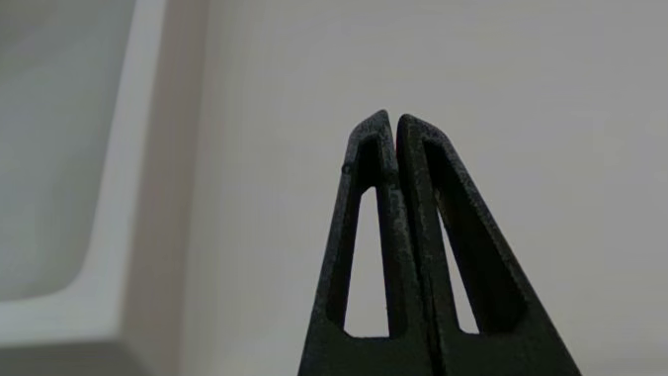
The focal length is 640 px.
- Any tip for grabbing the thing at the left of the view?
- Open the fingers and pinch its raised rim from above, one finger on each side of the wall.
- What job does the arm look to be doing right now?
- Unclear, no object being handled
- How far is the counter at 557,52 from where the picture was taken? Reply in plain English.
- Depth: 0.333 meters.
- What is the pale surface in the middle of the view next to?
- It's next to a whitish, raised-rim container or basin on its left.
